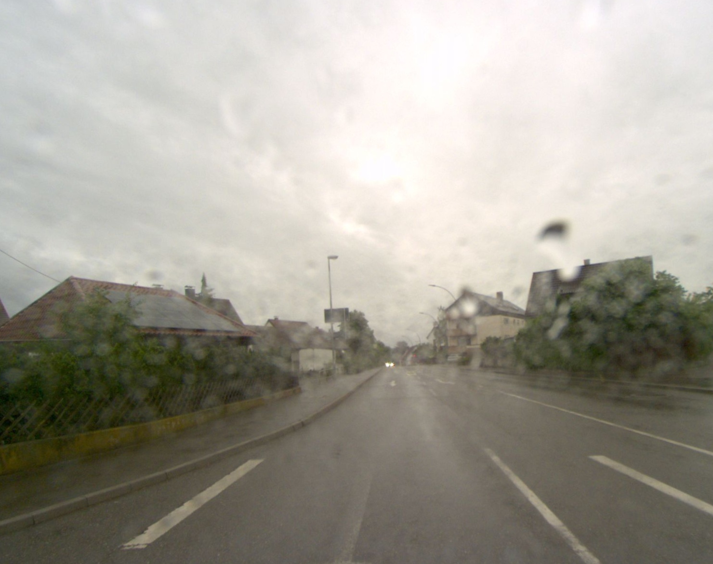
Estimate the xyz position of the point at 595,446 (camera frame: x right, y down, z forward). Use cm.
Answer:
(401, 271, 658)

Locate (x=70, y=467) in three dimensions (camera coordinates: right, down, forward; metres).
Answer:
(-4.33, 2.86, 6.84)

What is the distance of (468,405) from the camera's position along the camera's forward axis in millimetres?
12628

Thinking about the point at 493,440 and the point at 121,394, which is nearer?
the point at 493,440

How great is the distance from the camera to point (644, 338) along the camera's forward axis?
19215 millimetres

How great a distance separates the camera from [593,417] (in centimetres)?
942

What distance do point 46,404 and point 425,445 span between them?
19.5ft

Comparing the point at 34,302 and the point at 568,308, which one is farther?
the point at 568,308

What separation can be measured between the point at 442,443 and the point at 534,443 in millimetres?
1605

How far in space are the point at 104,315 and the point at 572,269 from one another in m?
38.2

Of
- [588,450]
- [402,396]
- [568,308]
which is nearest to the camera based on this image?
[588,450]

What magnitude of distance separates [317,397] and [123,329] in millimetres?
6438

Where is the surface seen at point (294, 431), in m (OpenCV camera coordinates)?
(-1.27, 3.16, 9.05)

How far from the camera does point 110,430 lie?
7.91 m

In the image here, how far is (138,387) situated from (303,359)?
29387 millimetres

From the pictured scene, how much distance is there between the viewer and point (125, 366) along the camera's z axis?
8500 mm

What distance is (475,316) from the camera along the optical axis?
67375 millimetres

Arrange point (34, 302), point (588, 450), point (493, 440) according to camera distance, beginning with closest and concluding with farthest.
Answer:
point (588, 450), point (493, 440), point (34, 302)

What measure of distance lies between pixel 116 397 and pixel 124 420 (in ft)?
1.41

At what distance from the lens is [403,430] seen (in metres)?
8.90

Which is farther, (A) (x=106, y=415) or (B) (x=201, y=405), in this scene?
(B) (x=201, y=405)

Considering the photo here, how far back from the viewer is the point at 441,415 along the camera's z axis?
35.3 ft

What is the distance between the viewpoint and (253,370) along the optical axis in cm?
1320
